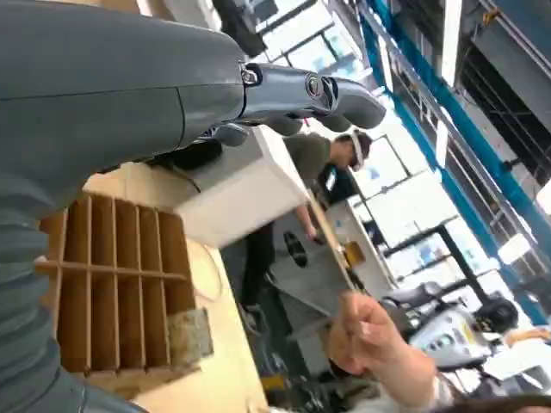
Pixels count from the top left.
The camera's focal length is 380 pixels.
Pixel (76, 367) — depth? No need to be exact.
31 centimeters
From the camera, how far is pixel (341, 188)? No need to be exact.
337 centimeters
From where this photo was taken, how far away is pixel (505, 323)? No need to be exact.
197 centimeters
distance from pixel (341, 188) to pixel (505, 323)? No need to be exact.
174 centimeters
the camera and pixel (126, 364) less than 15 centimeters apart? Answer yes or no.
no
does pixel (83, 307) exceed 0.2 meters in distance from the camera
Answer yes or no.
yes
